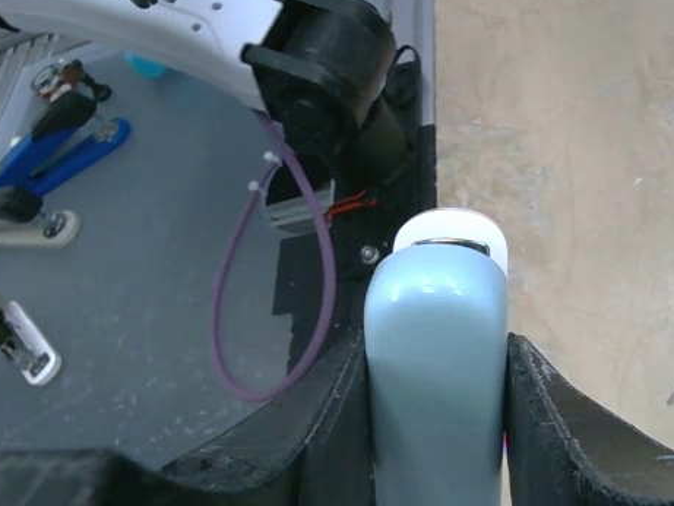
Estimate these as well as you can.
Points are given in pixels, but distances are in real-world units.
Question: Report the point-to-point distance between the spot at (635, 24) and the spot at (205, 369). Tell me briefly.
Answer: Best guess: 419 millimetres.

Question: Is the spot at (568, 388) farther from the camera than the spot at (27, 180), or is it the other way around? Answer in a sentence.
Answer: That's the spot at (27, 180).

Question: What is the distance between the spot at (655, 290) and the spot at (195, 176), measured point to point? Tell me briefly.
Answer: Close to 416 millimetres.

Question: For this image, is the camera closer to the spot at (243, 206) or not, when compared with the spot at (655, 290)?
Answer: No

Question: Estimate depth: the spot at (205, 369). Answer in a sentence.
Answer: That's 492 millimetres.

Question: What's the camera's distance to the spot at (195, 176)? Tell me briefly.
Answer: 610 millimetres.

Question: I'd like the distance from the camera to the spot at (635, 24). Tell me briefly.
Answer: About 460 millimetres.

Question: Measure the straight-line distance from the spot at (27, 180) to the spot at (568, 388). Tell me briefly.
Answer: Just about 697 millimetres.

